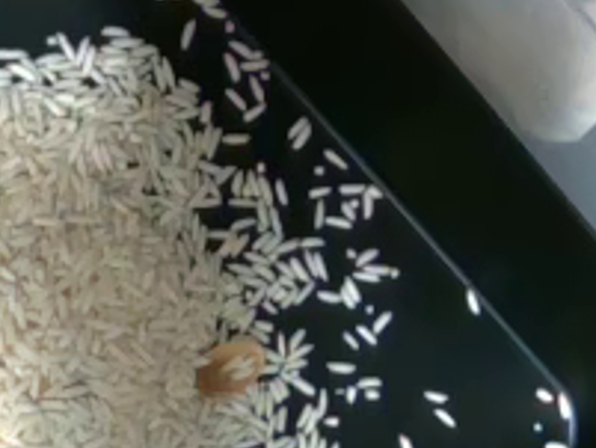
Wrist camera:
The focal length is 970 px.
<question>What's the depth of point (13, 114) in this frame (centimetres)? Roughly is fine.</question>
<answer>~20 centimetres.</answer>
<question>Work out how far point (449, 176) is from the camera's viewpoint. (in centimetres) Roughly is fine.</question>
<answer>~22 centimetres.</answer>
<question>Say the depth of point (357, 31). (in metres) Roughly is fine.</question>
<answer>~0.21 metres.</answer>
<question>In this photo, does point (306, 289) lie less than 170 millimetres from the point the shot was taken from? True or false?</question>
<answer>False.</answer>
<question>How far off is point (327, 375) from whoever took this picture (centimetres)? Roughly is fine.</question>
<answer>~23 centimetres.</answer>
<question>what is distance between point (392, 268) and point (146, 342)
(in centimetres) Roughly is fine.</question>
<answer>~6 centimetres.</answer>
